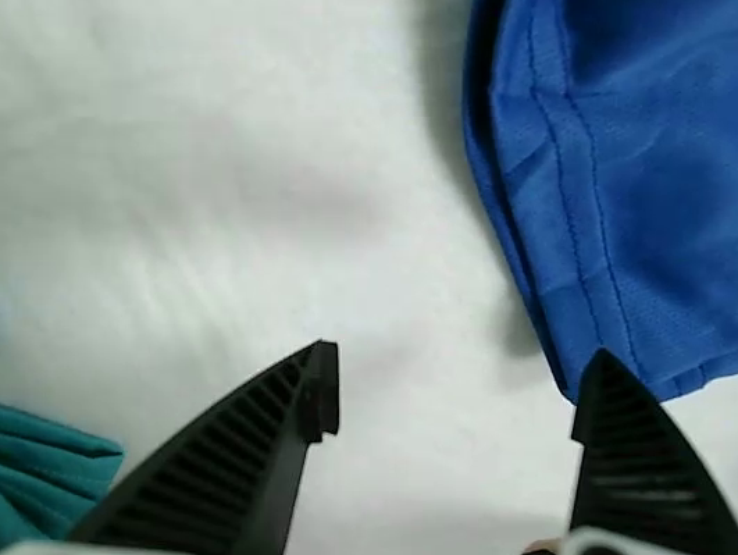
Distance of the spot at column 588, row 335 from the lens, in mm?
I'd say 163 millimeters.
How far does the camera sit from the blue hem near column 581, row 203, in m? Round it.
The blue hem near column 581, row 203 sits about 0.15 meters away.
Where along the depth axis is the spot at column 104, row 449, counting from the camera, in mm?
Somewhere near 186 millimeters.
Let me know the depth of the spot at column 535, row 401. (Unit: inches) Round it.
It's roughly 8 inches from the lens.
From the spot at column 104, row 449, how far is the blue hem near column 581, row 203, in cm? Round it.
Just about 15 centimeters.
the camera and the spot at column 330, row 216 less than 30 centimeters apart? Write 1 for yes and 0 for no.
1
